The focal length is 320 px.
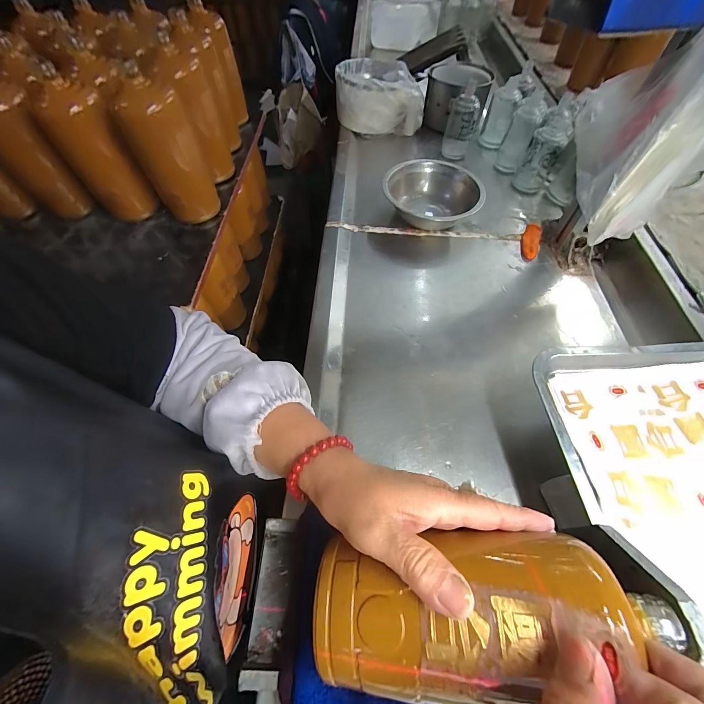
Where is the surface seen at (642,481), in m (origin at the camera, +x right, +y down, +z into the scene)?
(0.248, 0.110, 0.273)

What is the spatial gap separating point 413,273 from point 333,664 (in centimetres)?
50.3

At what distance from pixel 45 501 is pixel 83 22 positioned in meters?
0.862

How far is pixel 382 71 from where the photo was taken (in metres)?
0.690

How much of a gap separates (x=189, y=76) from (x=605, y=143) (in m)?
0.567

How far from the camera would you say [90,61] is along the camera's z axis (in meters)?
0.452

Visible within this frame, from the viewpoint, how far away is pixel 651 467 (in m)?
0.281

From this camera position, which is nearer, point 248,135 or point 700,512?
point 700,512

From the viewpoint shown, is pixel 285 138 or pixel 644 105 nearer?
pixel 644 105

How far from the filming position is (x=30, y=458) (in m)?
0.146

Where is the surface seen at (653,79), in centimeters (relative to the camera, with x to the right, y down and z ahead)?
(29.7, -26.9, 31.5)

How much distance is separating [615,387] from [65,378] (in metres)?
0.450

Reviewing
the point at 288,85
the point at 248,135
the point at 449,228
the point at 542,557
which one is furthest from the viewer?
the point at 288,85

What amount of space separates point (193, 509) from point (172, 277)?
0.340m

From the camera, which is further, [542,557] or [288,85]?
[288,85]

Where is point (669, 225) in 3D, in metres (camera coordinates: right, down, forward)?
(0.512, -0.205, 0.515)

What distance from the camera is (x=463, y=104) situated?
60.6 cm

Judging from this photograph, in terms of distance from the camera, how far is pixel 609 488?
0.873 feet

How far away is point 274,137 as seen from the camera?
2112 mm

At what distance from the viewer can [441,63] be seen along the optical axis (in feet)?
2.387

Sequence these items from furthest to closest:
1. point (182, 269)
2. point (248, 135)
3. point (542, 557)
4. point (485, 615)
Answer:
point (248, 135) → point (182, 269) → point (542, 557) → point (485, 615)

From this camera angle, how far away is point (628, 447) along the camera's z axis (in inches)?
11.37

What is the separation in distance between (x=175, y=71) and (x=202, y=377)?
1.581ft
